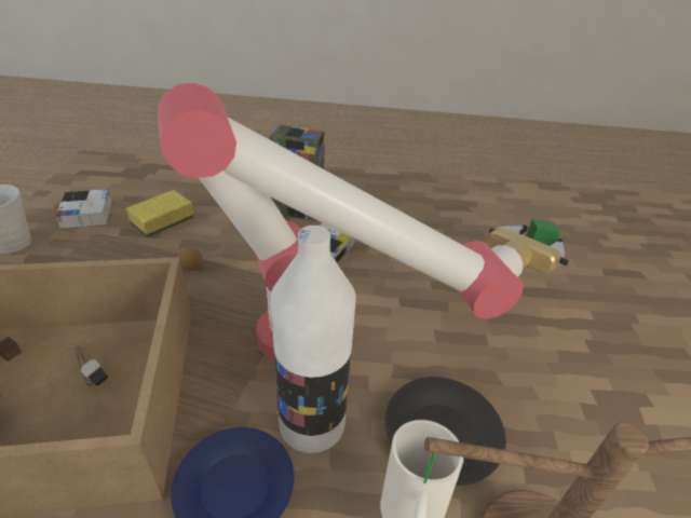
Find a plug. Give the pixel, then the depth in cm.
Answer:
(94, 371), 66.0 cm

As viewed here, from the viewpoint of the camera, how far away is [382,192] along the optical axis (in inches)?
44.03

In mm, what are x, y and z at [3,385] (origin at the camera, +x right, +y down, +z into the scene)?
(-470, 175, 658)

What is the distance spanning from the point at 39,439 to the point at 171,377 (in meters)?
0.175

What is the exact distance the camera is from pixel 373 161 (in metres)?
2.897

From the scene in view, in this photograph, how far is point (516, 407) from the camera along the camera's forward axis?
67.7 cm

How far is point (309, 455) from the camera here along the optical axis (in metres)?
0.605

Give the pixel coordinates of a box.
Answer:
(84, 208)

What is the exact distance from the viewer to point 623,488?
592 mm

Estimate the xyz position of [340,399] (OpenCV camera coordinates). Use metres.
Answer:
(-0.006, 0.166, 0.565)

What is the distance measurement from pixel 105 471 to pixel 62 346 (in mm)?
290

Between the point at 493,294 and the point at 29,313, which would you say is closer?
the point at 493,294

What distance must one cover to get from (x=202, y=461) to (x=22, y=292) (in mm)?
375

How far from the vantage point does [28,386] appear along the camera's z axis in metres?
0.659

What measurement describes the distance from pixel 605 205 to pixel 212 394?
3.180 feet

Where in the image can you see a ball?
[190,258]

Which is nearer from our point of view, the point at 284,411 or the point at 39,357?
the point at 284,411

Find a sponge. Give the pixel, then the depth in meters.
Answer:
[160,213], 0.943 meters

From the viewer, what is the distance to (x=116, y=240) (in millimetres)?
928

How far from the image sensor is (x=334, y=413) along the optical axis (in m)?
0.570

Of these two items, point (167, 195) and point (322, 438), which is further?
point (167, 195)
